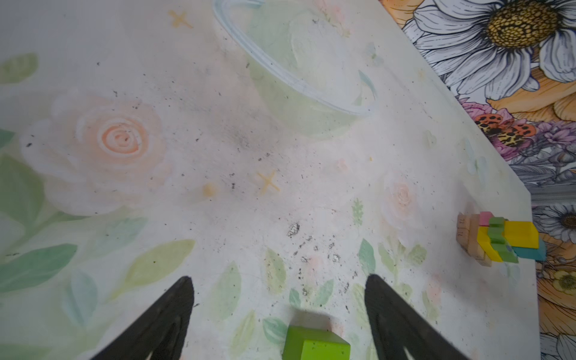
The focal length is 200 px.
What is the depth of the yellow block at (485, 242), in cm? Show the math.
Physical size ≈ 6.6 cm
Edge pixels: (479, 227), (494, 261)
Apparent size = √((494 - 479)² + (261 - 227)²) = 37 px
Distance from the camera = focal length × physical size / apparent size = 200 × 6.6 / 37 = 35.7 cm
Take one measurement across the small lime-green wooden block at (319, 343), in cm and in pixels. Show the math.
Physical size ≈ 6.5 cm
Edge pixels: (285, 343), (347, 343)
Apparent size = 347 - 285 = 62 px
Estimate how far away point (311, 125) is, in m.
0.271
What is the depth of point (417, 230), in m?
0.339
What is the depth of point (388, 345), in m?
0.081
